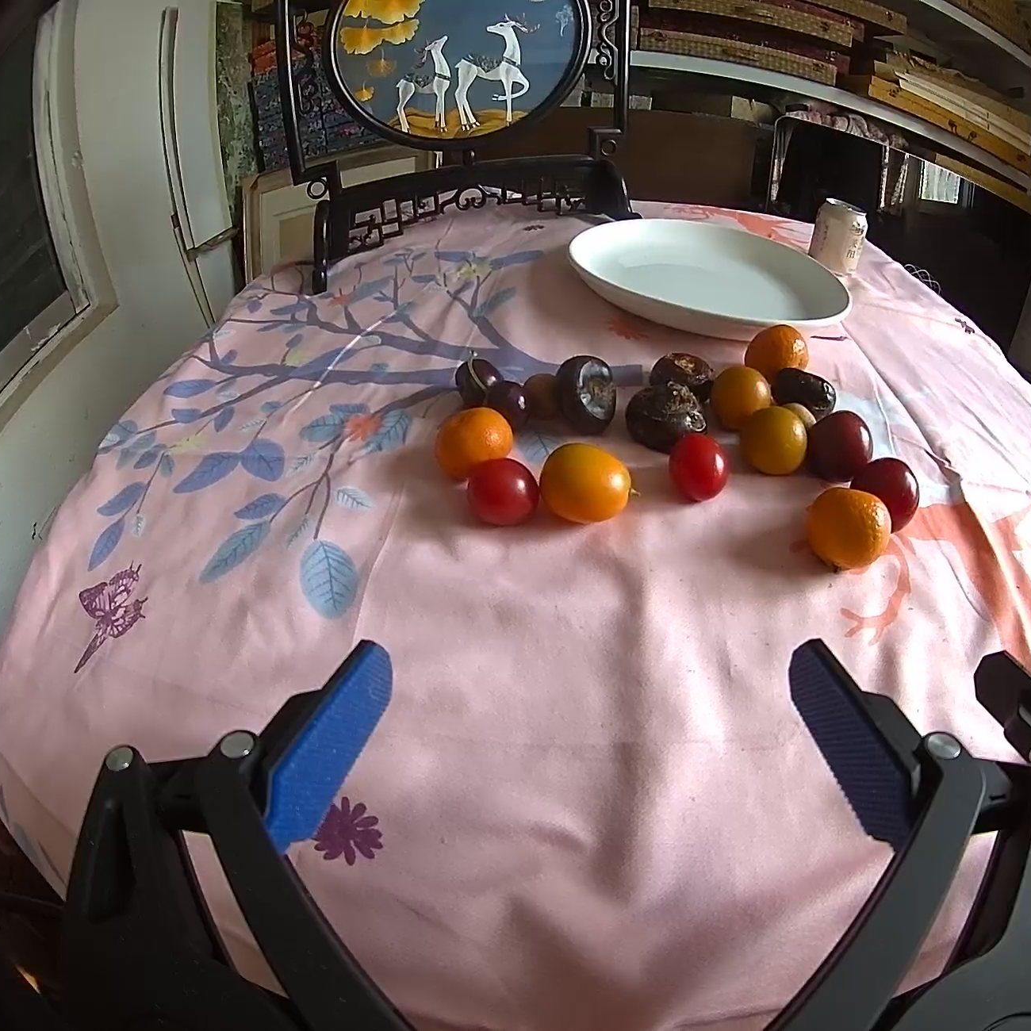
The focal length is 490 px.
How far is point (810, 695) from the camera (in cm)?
9.8
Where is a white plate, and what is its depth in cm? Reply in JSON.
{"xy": [696, 277], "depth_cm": 42.1}
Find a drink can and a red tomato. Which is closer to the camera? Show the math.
Drink can: at (837, 245), depth ~ 46.7 cm
Red tomato: at (696, 463), depth ~ 22.3 cm
Compare the depths: 22.3 < 46.7
Closer: red tomato
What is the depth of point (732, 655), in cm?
17.9
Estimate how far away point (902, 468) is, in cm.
20.8
